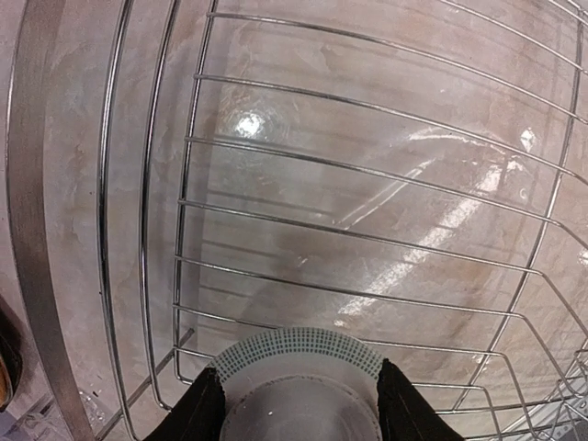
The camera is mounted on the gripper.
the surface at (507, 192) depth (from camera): 16.7 centimeters.
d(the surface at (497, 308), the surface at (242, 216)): 18.2 centimeters.
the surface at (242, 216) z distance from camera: 17.8 centimeters.
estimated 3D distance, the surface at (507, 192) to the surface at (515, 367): 15.5 centimeters.
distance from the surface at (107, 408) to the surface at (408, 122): 34.0 centimeters.
